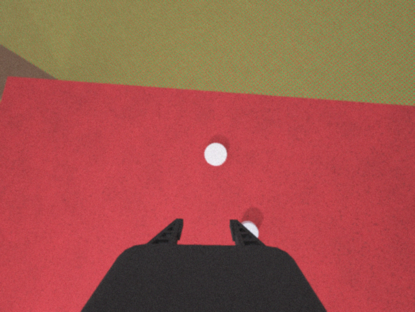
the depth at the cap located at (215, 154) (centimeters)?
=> 47
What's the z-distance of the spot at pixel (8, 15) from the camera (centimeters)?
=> 180
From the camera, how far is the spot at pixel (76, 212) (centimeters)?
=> 51
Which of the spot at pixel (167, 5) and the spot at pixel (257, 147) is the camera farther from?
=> spot at pixel (167, 5)
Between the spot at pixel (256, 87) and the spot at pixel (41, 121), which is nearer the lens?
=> spot at pixel (41, 121)
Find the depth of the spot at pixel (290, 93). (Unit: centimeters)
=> 141
